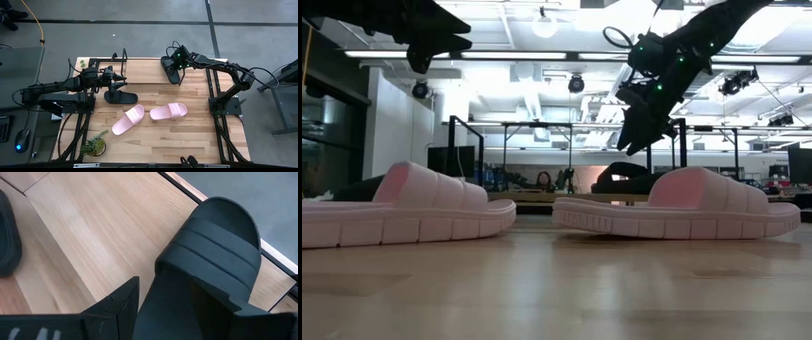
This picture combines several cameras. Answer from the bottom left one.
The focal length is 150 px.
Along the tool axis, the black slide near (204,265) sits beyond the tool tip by 1.6 in.
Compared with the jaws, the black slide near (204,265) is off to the right.
